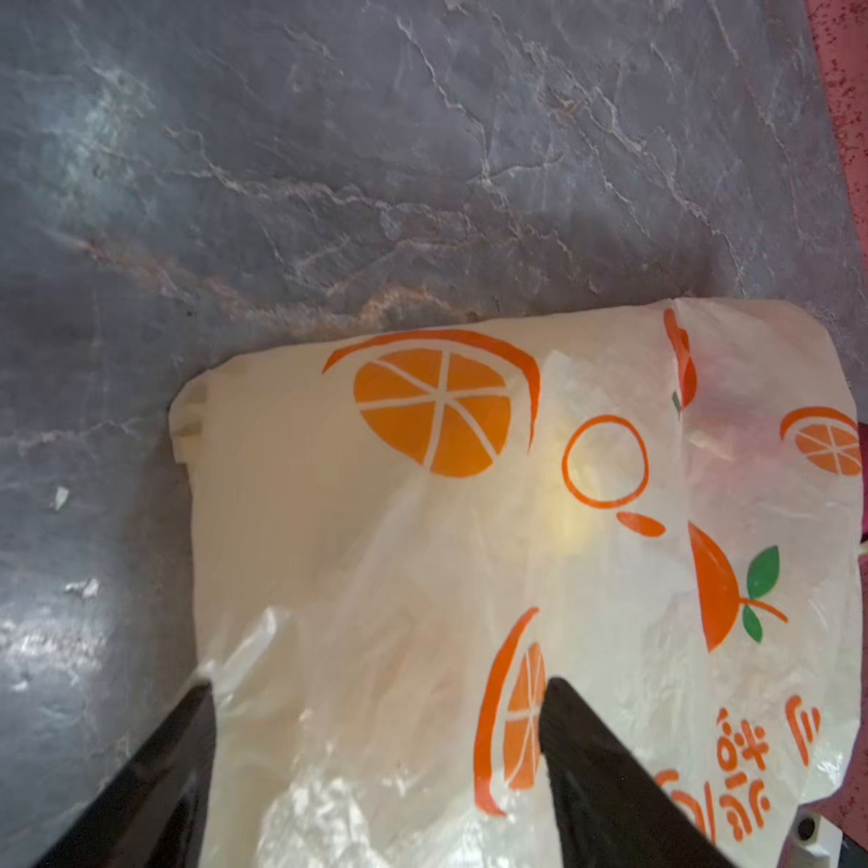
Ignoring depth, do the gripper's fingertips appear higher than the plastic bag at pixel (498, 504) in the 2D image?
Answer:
No.
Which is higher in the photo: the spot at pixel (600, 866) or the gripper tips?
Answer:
The gripper tips.
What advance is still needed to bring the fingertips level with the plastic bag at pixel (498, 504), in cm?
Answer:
4.6 centimeters.
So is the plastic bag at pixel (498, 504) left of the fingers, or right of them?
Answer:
Right.
